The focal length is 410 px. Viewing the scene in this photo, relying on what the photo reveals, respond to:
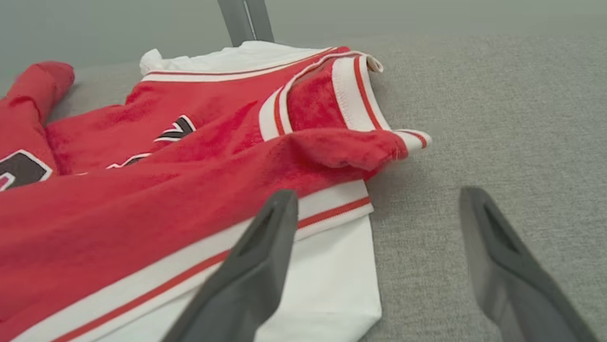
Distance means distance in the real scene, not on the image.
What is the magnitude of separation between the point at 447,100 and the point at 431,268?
138mm

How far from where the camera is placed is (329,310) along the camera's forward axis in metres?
0.166

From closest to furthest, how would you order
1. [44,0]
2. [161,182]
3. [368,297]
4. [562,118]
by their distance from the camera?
[368,297]
[161,182]
[562,118]
[44,0]

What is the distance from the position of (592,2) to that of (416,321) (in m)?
0.714

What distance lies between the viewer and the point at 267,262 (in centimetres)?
8.5

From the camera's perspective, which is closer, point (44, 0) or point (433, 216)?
point (433, 216)

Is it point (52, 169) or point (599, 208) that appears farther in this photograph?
point (52, 169)

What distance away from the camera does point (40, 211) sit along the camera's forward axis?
0.661 ft

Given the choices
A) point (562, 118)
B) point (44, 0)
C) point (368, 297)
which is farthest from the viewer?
point (44, 0)

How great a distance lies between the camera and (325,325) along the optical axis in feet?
0.528

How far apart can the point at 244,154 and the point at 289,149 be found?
2.1cm

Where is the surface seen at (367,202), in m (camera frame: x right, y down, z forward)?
(0.033, 0.016, 0.204)

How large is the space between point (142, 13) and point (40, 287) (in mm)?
624

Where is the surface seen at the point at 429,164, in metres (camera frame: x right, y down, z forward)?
(0.071, -0.003, 0.221)

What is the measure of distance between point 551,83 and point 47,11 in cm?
76.8

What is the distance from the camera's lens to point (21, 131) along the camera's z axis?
29.0cm

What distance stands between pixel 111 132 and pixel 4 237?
0.356 ft

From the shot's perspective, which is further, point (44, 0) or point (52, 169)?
point (44, 0)

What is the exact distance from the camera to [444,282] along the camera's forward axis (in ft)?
0.549

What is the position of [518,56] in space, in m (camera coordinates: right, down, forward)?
(0.172, -0.092, 0.305)

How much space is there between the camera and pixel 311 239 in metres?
0.195

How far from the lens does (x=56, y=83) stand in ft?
1.208

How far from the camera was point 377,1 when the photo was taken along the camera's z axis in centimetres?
65.7
